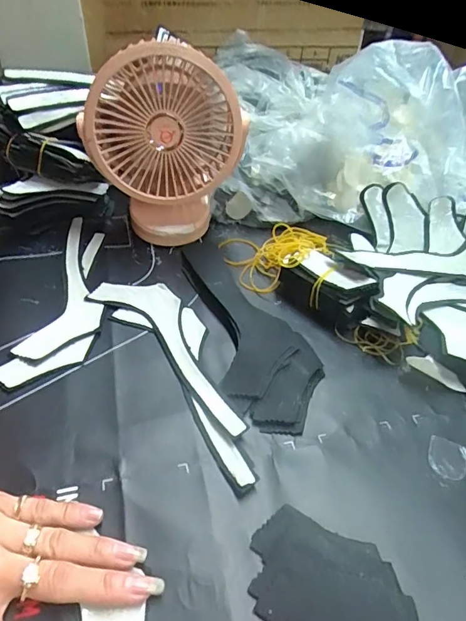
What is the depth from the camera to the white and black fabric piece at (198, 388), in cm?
34.5
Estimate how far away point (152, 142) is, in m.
0.38
